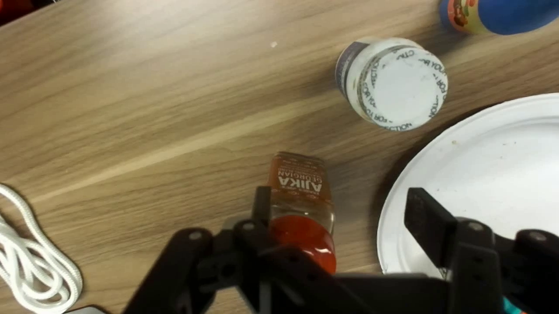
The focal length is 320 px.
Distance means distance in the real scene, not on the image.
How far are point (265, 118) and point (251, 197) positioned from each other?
7.0cm

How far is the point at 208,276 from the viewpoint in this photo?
0.111 metres

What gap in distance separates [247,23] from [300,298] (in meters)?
0.191

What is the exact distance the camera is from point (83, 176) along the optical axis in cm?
27.0

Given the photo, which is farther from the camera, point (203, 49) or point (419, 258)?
point (419, 258)

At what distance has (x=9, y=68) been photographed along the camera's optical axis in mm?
238

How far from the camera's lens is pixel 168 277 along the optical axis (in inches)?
3.63

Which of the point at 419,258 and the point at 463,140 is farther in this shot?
the point at 419,258

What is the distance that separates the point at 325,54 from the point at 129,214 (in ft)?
0.697

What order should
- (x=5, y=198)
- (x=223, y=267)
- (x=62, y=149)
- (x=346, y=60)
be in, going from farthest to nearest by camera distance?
(x=5, y=198)
(x=62, y=149)
(x=346, y=60)
(x=223, y=267)

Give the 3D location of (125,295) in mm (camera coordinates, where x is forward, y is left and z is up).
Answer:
(318, 154, -136)

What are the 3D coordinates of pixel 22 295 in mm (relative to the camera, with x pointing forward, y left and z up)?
(296, 239, -126)

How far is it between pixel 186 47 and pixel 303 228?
0.155 metres

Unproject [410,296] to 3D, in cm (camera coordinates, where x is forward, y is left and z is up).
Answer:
(8.8, -3.5, -3.8)

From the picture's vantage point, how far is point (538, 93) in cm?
22.8

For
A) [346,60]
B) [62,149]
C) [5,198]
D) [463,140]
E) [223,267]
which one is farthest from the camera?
[5,198]

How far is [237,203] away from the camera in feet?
0.895

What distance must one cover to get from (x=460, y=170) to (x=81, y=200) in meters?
0.316

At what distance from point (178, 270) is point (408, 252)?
0.229 m

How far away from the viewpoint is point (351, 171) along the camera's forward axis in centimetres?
25.7

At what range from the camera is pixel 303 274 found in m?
0.087

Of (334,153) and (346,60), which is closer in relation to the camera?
(346,60)

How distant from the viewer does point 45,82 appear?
0.241 meters
